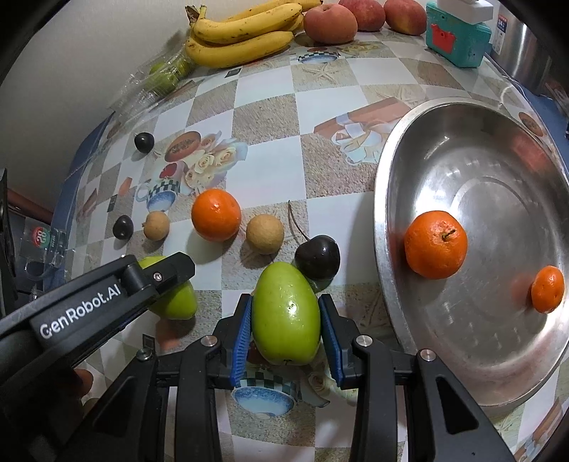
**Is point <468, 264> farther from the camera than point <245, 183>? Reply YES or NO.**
NO.

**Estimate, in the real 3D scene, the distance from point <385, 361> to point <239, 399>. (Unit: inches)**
4.7 in.

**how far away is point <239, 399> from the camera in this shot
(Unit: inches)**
5.0 in.

